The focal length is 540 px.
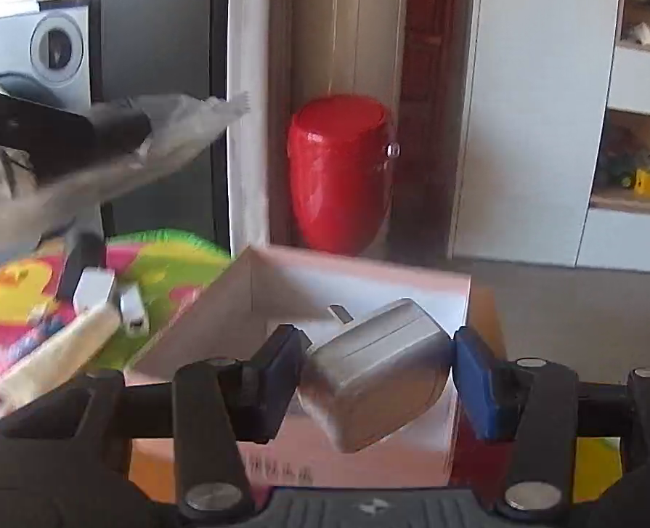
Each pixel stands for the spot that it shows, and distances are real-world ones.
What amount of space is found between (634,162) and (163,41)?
5.180 ft

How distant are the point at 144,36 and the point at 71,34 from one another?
0.212 metres

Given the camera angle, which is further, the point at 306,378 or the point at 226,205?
the point at 226,205

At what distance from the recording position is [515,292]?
159.9 cm

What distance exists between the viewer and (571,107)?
146.8 cm

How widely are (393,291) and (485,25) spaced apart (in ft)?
4.172

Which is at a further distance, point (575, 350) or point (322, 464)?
point (575, 350)

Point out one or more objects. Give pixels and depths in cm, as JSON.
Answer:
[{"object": "grey-white plug adapter", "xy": [378, 384], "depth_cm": 11.9}, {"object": "red bin", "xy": [342, 170], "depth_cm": 119.3}, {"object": "open pink box", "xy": [295, 293], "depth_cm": 47.3}, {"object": "cream tube", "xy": [59, 355], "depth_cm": 39.2}]

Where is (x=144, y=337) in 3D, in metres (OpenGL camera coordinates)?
(-0.157, -0.066, -0.453)

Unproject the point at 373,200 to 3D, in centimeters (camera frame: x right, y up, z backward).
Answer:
(11.4, 14.9, -127.3)

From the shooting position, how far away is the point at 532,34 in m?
1.398

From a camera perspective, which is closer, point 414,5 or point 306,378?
point 306,378

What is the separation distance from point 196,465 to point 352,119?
1201 mm

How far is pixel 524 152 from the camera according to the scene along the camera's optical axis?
61.39 inches

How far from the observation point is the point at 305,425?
11.00 inches

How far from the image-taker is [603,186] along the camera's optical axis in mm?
1652

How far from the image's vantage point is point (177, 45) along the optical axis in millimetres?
1174

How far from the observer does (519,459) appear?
0.065 metres
